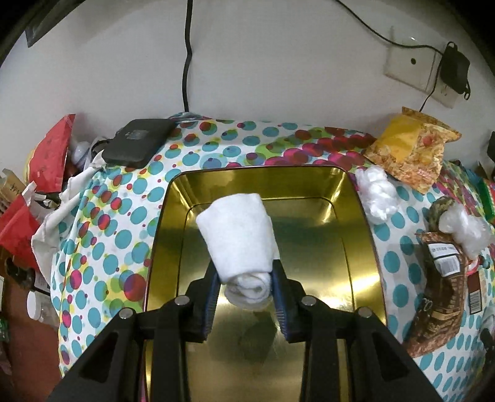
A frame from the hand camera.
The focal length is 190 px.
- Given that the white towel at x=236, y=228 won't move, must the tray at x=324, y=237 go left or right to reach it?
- Left
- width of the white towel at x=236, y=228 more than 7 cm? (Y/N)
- N
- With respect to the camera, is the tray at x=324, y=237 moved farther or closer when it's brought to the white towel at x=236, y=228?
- Closer
